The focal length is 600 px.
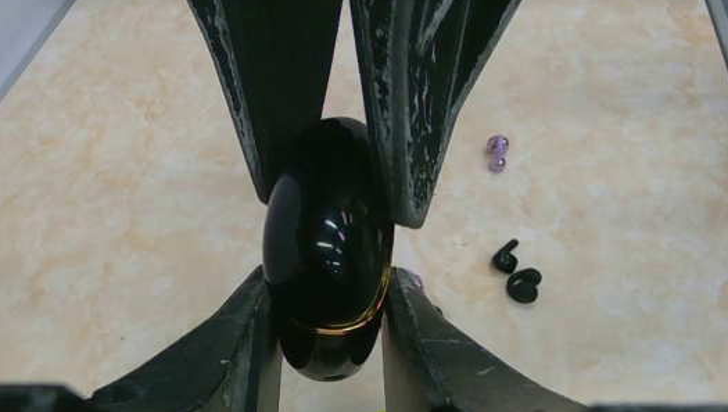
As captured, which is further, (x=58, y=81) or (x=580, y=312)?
(x=58, y=81)

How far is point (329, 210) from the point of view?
117mm

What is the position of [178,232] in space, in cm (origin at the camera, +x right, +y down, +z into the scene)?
(-15.3, 2.1, 48.2)

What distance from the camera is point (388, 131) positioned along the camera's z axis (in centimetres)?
11.8

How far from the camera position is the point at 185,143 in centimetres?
54.6

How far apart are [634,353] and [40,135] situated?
1.794 ft

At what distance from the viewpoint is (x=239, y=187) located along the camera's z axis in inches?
19.95

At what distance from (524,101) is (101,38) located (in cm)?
46.8

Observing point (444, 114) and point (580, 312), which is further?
point (580, 312)

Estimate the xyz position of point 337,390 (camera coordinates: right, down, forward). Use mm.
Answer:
(-18, 121, 391)

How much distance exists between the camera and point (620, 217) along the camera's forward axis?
46.2cm

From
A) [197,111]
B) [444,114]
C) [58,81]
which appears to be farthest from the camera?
[58,81]

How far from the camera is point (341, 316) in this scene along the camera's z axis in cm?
11.4

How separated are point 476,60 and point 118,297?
39.0 cm

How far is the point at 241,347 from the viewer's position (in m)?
0.092

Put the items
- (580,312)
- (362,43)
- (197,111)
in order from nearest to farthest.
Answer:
(362,43), (580,312), (197,111)

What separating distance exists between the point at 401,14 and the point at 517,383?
0.065 metres

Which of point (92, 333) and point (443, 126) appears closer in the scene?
point (443, 126)

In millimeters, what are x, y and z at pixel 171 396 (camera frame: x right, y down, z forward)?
(-23, 23, 70)

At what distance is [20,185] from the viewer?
529mm

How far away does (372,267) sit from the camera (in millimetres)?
118

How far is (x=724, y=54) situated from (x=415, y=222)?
56.5 cm

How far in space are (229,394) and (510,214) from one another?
415 mm
